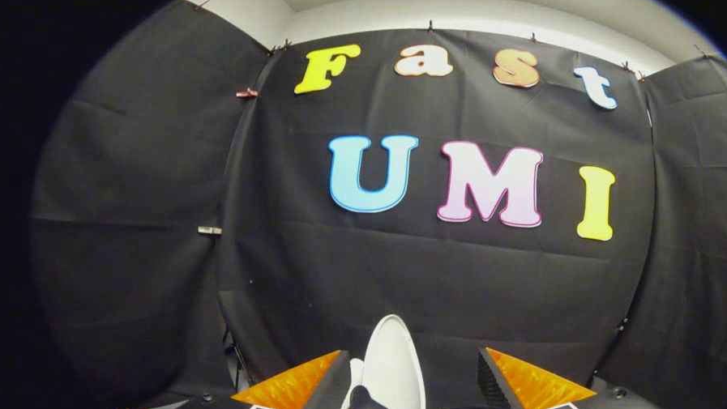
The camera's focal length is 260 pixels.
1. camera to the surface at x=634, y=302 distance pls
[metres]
Around 0.552 m
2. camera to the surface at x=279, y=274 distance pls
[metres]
Around 1.086 m
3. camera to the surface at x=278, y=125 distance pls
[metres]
Around 1.122 m
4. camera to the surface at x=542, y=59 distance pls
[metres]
Around 0.795 m
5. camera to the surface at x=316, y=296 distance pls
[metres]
Around 1.032 m
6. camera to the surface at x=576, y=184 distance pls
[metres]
Around 0.723 m
